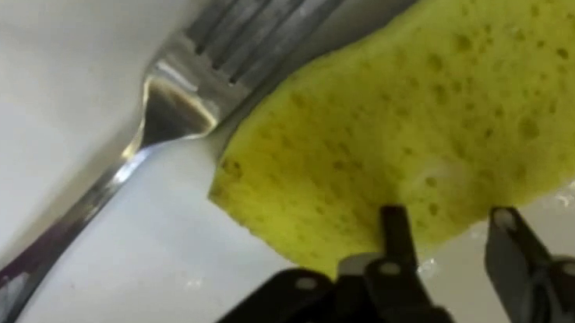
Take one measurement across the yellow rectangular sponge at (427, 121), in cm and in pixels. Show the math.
Real span ≈ 6.4 cm
Edge pixels: (358, 41), (500, 205)
Span in pixels = √((500 - 358)² + (205 - 41)²) = 217 px
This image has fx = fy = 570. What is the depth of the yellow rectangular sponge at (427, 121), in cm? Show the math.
Distance = focal length · real span / span in pixels = 570 · 6.4 / 217 = 16.8 cm
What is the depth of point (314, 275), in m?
0.122
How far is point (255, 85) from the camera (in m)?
0.169
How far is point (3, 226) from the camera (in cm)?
18.7
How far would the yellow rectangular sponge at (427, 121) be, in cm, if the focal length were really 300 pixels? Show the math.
Distance = focal length · real span / span in pixels = 300 · 6.4 / 217 = 8.8 cm
